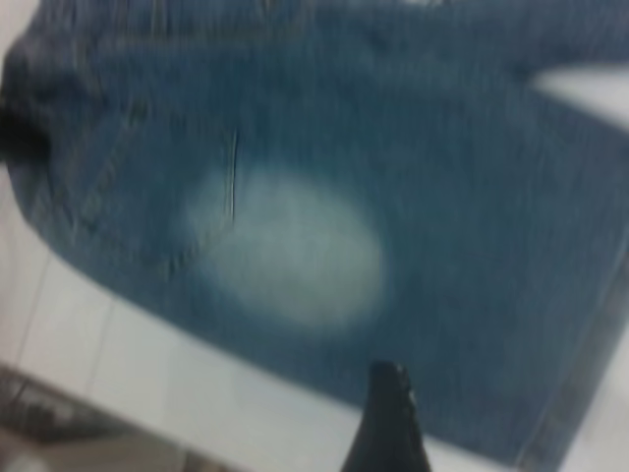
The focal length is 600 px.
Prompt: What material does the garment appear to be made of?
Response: denim

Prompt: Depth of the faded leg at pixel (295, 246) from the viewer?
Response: Maybe 39.4 cm.

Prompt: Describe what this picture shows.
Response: A blurry close-up shows a blue denim garment with a pale faded patch lying on a white surface, with dark gripper fingers at the left and bottom edges.

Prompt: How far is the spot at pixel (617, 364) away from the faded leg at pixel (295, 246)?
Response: Best guess: 19.7 cm.

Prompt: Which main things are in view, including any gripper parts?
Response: blue denim garment, white surface, dark gripper fingers

